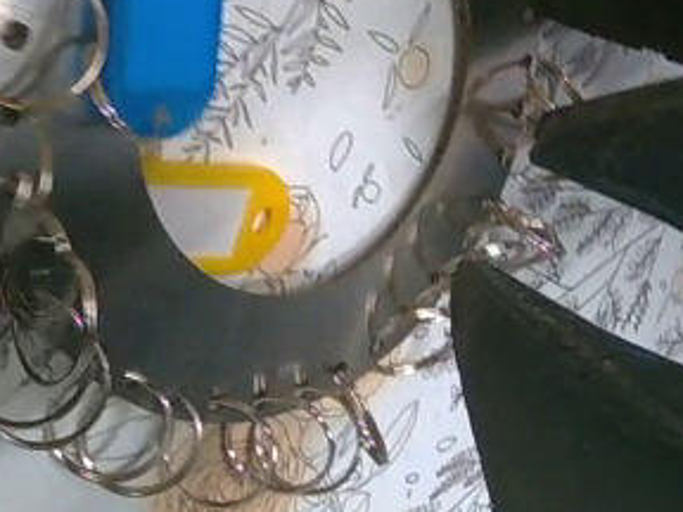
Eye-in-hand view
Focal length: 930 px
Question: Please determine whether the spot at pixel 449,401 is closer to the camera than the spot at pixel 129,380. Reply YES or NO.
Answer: NO

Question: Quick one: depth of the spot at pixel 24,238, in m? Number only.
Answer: 0.144

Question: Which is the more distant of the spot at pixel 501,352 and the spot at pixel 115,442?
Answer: spot at pixel 115,442

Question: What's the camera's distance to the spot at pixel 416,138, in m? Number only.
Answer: 0.209

